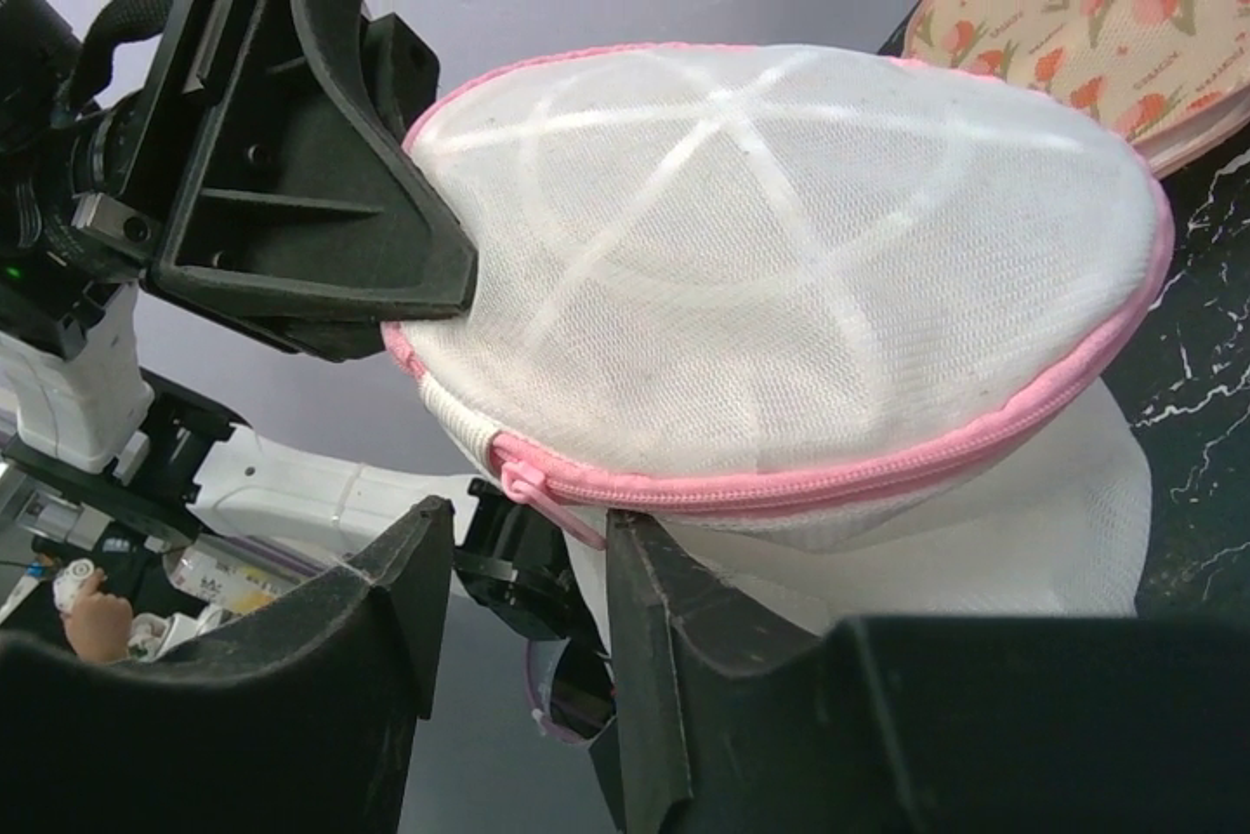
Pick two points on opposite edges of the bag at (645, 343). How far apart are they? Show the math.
Real size ~ 13.6 cm
Opposite edges: (386, 343), (1124, 343)
Size in the image = 1124 - 386 = 738 px
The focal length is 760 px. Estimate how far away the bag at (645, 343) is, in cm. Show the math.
Depth = focal length * real size / size in the image = 760 * 13.6 / 738 = 14.0 cm
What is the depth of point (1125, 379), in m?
0.343
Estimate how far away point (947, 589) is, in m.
0.150
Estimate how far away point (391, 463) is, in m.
0.752
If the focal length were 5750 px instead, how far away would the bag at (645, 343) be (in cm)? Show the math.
Depth = focal length * real size / size in the image = 5750 * 13.6 / 738 = 106.0 cm
